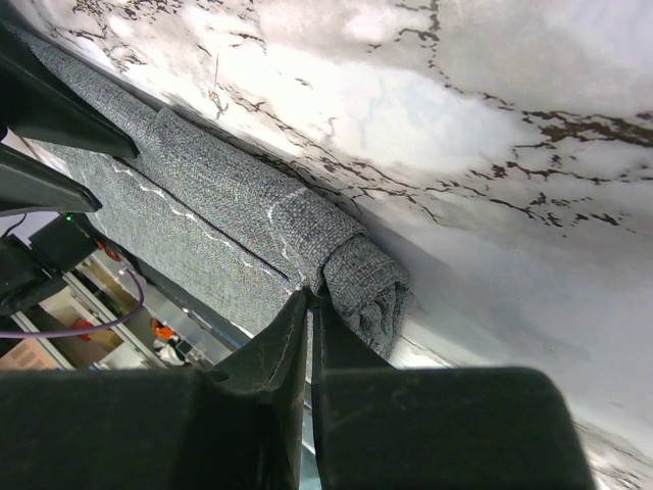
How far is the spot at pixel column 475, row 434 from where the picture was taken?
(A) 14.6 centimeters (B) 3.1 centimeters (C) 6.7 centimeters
(B) 3.1 centimeters
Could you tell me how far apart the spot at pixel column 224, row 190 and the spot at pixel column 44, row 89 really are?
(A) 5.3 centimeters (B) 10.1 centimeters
(B) 10.1 centimeters
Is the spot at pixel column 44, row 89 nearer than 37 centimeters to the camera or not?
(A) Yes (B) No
(A) Yes
